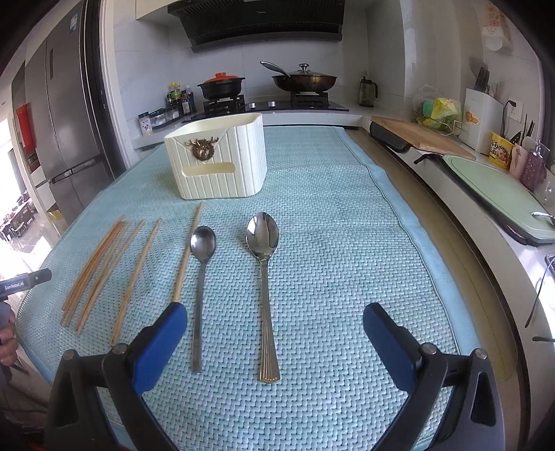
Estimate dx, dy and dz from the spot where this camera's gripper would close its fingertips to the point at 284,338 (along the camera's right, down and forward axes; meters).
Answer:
(0.008, 0.052, 0.050)

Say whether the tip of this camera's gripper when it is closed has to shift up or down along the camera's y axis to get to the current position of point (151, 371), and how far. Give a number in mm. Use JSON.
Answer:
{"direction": "down", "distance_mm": 18}

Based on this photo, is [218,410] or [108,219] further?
[108,219]

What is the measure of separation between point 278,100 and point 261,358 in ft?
4.587

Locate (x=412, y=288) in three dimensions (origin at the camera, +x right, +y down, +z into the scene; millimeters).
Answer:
(159, 56, 203)

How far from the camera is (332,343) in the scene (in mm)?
170

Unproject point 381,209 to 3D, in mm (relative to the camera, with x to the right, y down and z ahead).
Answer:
(176, -50, 315)

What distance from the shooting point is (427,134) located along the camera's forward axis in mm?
438

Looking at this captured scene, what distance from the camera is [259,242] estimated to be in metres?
0.256

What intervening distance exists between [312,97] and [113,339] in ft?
3.631

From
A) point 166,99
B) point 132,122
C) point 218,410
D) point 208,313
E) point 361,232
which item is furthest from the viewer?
point 166,99

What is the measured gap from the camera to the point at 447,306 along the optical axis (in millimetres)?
174

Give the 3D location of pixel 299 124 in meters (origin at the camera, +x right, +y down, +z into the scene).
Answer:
(0.097, -0.449, 0.739)

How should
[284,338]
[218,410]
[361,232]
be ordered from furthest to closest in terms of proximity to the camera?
[361,232] → [284,338] → [218,410]

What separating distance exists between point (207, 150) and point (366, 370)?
35.2 cm

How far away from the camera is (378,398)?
0.406 ft

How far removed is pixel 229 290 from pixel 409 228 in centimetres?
26.8

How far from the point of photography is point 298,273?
0.770ft

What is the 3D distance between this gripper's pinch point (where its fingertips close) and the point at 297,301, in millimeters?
86

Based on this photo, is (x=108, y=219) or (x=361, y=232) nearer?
(x=361, y=232)

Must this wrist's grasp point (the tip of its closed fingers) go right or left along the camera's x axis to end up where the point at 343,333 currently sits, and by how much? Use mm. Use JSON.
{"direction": "right", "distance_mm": 63}

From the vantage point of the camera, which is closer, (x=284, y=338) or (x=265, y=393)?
(x=265, y=393)

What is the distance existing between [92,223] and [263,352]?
480 millimetres

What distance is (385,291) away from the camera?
204 mm

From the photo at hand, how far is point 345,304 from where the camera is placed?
0.199 metres

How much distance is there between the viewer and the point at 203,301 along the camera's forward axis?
21.3cm

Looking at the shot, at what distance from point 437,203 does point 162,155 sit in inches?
32.85
